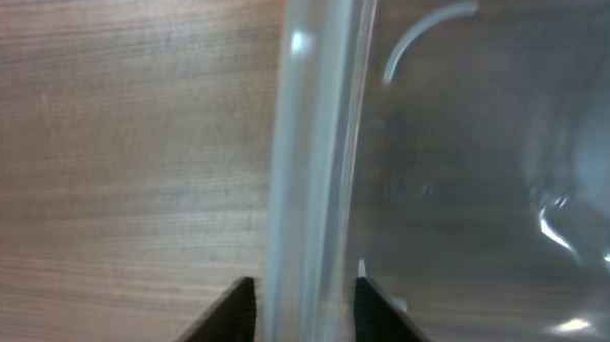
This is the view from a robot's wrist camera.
| depth reading for point x=530, y=339 | 7.0 inches |
| point x=15, y=193 z-depth | 7.2 inches |
| range point x=56, y=309 to point x=121, y=96 | 6.6 inches |
| Distance (point x=193, y=295, point x=494, y=277) | 6.5 inches |
| lens-to-point x=56, y=309 distance | 8.7 inches |
| closer one (point x=4, y=191, point x=121, y=96) | Point x=121, y=96 |
| point x=530, y=339 to point x=15, y=193 dist | 11.5 inches |
| point x=494, y=277 observed depth | 6.4 inches |
